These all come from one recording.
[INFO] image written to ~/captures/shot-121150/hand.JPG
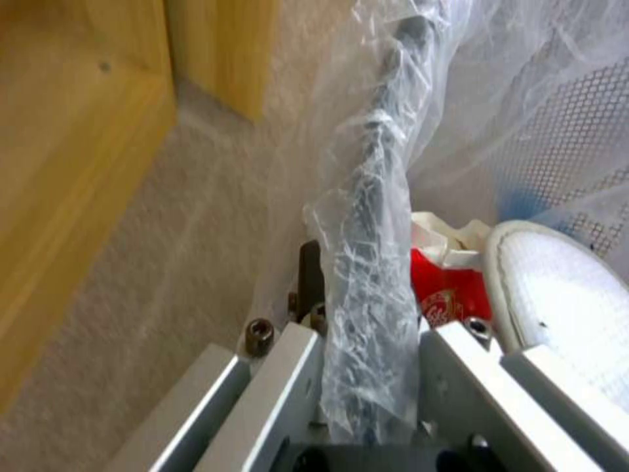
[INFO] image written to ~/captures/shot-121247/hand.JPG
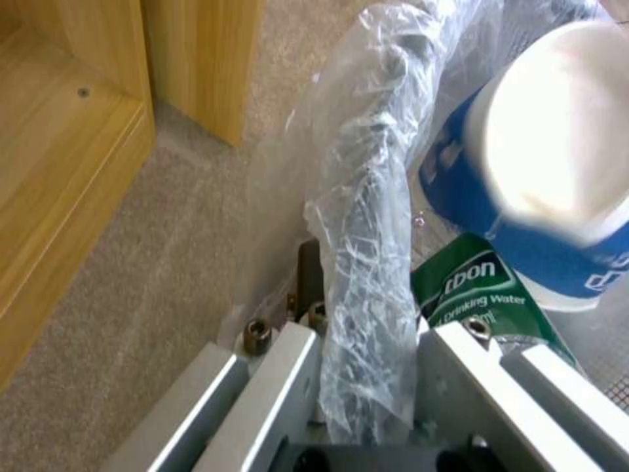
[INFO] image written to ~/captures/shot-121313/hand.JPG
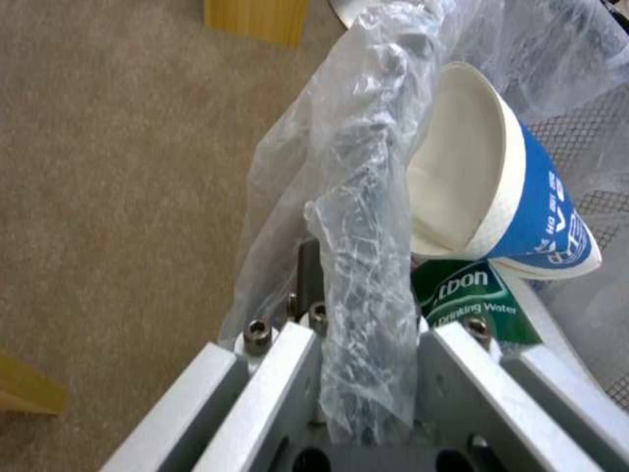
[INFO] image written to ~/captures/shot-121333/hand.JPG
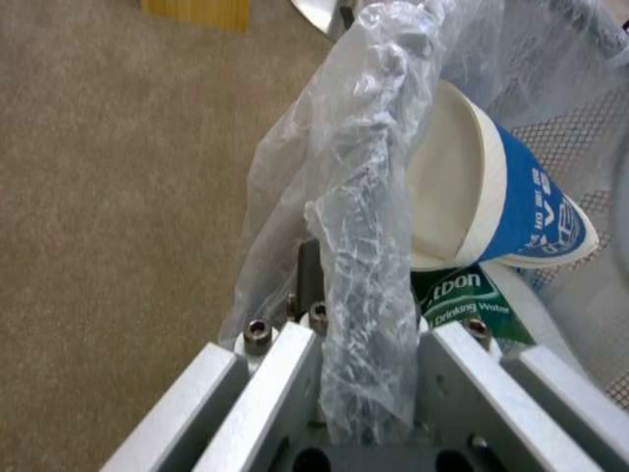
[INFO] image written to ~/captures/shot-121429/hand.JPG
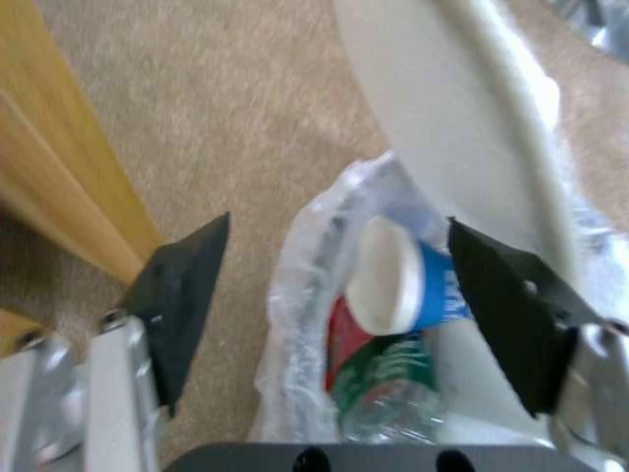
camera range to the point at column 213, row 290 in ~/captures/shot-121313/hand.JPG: 533mm
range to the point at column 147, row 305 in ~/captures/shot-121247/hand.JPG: 463mm
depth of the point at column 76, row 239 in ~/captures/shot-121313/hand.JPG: 504mm
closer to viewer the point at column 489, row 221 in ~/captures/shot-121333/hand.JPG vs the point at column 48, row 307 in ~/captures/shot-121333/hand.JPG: the point at column 489, row 221 in ~/captures/shot-121333/hand.JPG
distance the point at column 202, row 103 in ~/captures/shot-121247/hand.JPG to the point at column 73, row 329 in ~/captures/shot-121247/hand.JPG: 317mm
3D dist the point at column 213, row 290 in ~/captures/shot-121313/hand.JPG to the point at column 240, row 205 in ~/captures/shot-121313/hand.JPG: 141mm
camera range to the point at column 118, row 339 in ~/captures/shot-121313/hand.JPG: 465mm
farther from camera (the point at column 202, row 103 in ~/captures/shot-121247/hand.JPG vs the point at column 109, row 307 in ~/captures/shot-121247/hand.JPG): the point at column 202, row 103 in ~/captures/shot-121247/hand.JPG
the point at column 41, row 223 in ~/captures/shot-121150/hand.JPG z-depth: 365mm
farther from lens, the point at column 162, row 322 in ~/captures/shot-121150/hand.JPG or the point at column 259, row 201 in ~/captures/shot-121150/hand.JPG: the point at column 259, row 201 in ~/captures/shot-121150/hand.JPG
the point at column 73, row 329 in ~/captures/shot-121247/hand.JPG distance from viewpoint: 424mm
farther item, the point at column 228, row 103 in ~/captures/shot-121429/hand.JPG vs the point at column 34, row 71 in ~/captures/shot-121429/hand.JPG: the point at column 228, row 103 in ~/captures/shot-121429/hand.JPG
